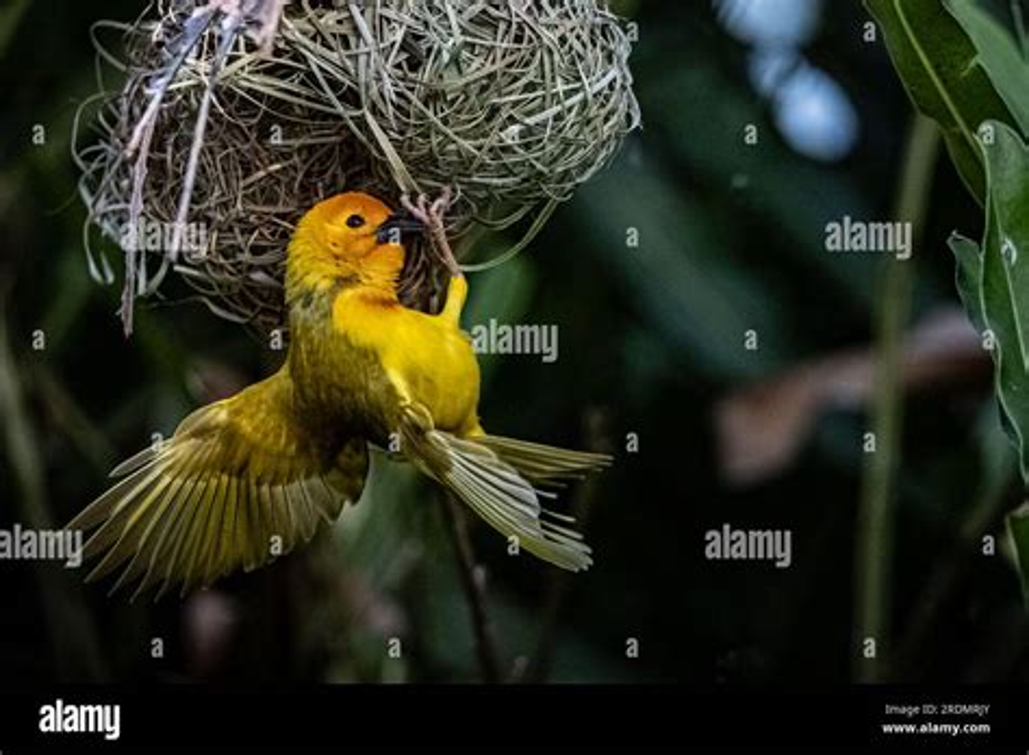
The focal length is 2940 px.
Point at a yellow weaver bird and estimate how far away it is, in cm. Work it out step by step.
Pixel: (328, 428)
Endpoints: (85, 545), (472, 359)
Size in the image = sqrt((472 - 85)^2 + (545 - 359)^2) = 429 px
Actual size ≈ 11.8 cm
Depth = focal length * actual size / size in the image = 2940 * 11.8 / 429 = 80.9 cm
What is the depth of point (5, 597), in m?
1.021
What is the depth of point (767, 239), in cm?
104.6
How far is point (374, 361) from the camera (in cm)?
78.2
